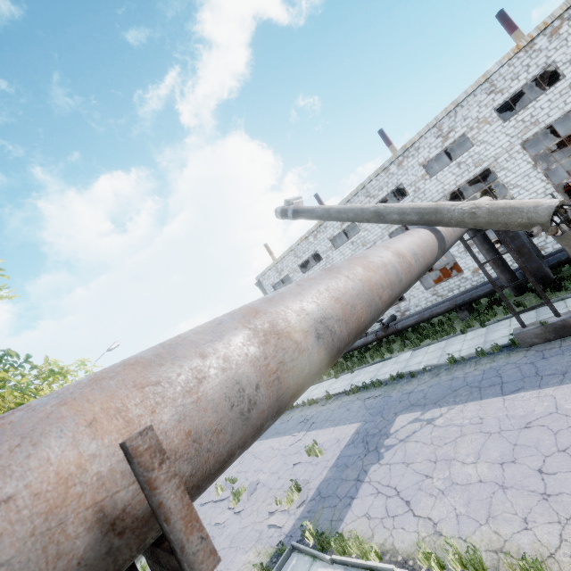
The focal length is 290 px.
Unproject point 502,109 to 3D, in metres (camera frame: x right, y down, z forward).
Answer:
(19.04, -15.44, 25.02)

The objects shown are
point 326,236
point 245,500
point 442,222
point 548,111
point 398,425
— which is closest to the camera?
point 442,222

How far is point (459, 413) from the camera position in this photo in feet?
29.2

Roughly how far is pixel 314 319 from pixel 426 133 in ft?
72.4

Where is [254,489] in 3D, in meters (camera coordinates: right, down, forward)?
(-1.26, 8.37, 11.72)

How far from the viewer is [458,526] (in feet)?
18.6

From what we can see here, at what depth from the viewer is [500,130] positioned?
1661cm

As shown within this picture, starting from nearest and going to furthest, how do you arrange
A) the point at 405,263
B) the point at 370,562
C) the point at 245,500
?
the point at 405,263 < the point at 370,562 < the point at 245,500

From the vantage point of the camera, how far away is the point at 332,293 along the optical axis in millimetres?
1743

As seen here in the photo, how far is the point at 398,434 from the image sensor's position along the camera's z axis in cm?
975

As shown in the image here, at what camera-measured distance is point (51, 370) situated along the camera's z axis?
4.31 m

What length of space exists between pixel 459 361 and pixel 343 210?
35.4 feet

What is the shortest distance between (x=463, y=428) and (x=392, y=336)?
14556 millimetres

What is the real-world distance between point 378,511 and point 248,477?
8.13 metres

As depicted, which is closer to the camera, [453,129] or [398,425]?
[398,425]

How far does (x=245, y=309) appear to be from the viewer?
1.44m

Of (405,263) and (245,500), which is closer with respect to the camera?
(405,263)

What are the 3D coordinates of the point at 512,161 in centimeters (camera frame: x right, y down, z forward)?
(1323, -720, 1664)

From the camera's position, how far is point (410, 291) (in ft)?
73.0

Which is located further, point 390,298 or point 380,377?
point 380,377

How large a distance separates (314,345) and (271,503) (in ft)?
37.9

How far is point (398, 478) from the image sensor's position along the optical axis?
25.6 ft

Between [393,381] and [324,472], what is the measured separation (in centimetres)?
582
